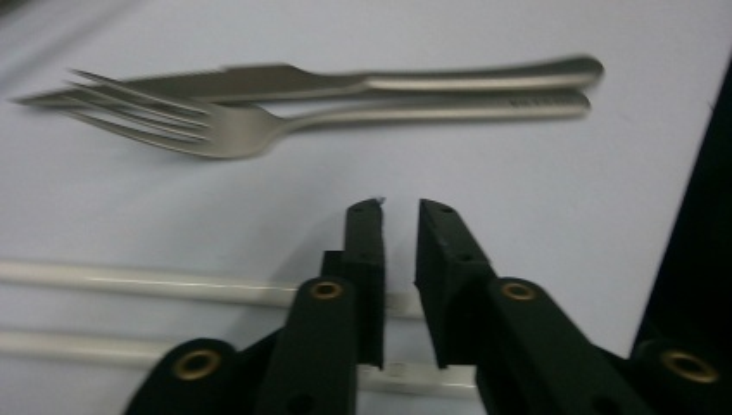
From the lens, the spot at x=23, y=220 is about 4.8 inches away.
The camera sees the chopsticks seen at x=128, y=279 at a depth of 4.6 inches.
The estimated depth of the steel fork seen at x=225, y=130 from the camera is 5.5 inches.
